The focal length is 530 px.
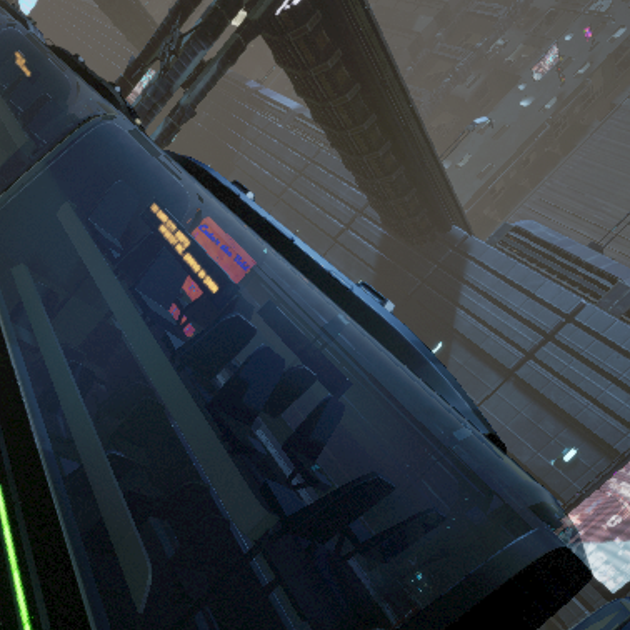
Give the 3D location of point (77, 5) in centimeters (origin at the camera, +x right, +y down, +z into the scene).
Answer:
(-3150, -3932, 7392)

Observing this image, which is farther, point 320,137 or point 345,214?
point 320,137

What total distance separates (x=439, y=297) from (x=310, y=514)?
21.5 metres

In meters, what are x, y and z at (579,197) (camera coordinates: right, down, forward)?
(15.83, -6.68, 36.33)

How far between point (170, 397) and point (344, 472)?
63.4 ft

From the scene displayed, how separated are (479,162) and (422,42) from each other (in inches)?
536

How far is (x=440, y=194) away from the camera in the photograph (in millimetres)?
24665

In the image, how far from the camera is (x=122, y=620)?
4496 millimetres

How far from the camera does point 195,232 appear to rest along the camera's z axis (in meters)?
36.0

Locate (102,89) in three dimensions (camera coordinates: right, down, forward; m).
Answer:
(-4.03, -4.09, 10.36)

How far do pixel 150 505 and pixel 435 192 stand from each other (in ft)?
73.3

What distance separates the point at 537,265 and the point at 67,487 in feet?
72.3

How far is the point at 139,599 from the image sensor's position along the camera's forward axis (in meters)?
3.44

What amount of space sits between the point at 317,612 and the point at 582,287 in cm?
2150

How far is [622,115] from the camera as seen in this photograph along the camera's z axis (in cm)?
3775

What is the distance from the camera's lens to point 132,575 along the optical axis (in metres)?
3.57

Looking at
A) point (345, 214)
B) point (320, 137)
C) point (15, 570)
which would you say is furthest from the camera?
point (320, 137)

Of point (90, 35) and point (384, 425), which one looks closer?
point (384, 425)

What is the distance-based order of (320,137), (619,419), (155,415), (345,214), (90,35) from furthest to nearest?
(90,35) → (320,137) → (345,214) → (619,419) → (155,415)

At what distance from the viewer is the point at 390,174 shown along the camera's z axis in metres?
22.3

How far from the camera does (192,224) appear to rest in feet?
40.8

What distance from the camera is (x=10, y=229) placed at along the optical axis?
7860 millimetres

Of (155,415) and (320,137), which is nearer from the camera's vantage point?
(155,415)
